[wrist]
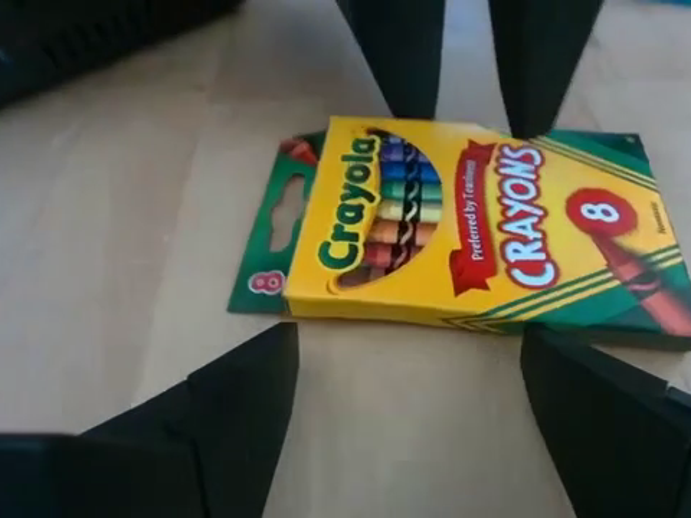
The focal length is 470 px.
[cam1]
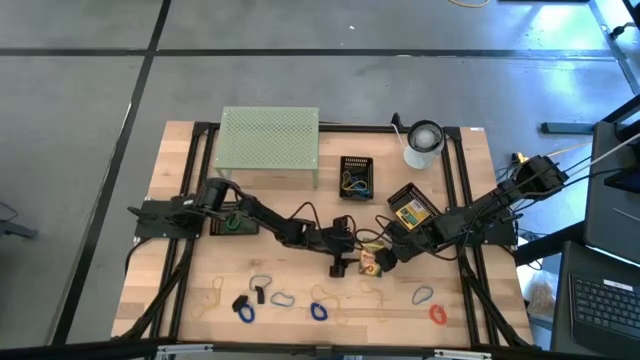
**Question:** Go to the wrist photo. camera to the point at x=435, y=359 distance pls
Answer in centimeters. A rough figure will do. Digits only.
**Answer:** 11

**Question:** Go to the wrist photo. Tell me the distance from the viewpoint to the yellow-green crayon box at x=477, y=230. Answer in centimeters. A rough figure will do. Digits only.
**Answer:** 12

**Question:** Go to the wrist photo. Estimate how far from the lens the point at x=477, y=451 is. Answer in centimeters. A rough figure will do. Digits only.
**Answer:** 10

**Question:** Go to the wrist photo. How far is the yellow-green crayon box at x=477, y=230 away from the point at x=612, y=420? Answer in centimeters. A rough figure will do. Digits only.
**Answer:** 6

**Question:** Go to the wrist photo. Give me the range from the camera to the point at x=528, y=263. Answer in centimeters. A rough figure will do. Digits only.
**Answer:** 12

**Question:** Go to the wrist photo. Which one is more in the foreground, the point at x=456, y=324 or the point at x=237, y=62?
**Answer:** point at x=456, y=324

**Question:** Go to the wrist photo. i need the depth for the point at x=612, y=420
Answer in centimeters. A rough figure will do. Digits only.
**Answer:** 7

